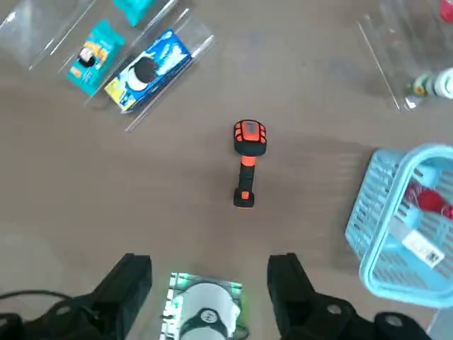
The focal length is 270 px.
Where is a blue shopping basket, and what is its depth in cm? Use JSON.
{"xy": [395, 274], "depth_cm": 62.3}
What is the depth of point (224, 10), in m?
0.586
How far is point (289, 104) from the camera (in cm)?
63.8
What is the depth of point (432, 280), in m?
0.612
